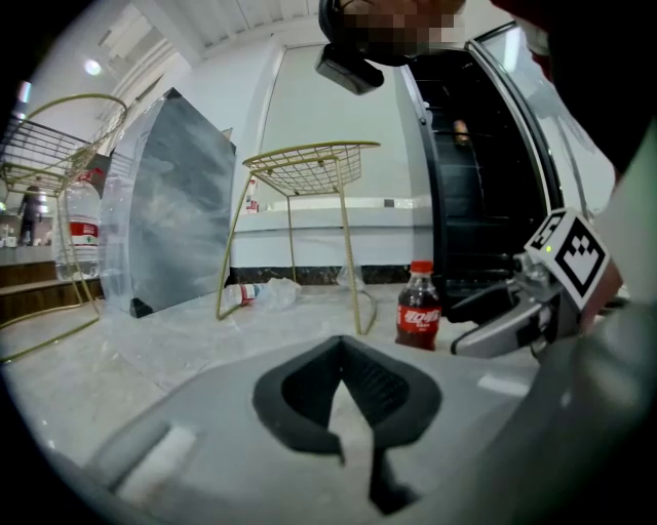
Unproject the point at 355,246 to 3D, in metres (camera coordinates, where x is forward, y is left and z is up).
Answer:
(0.775, -0.110, 0.061)

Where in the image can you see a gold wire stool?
(307,168)

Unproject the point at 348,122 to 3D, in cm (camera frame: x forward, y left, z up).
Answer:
(93.5, -10.9, 101.5)

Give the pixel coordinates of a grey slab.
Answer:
[181,206]

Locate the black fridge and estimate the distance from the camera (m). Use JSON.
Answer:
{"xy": [473, 206], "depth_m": 0.513}

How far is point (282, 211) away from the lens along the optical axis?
30.26 inches

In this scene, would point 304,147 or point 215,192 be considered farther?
point 215,192

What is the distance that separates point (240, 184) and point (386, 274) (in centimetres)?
98.9

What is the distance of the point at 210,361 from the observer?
19.6 cm

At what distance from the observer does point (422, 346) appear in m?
0.18

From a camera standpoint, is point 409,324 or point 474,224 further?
point 474,224

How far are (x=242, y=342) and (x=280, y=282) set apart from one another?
0.23 m

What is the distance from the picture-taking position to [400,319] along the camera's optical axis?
198 mm

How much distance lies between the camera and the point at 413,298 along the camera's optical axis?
18.7 cm

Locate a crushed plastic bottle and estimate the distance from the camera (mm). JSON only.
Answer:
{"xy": [250, 294], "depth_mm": 467}

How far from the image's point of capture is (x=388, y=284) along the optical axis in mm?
768

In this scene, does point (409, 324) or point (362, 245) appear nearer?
point (409, 324)

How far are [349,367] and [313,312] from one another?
36.4cm

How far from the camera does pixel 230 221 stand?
0.76 meters

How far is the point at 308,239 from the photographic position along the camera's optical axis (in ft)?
2.57

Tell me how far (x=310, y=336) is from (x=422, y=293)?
0.23 metres
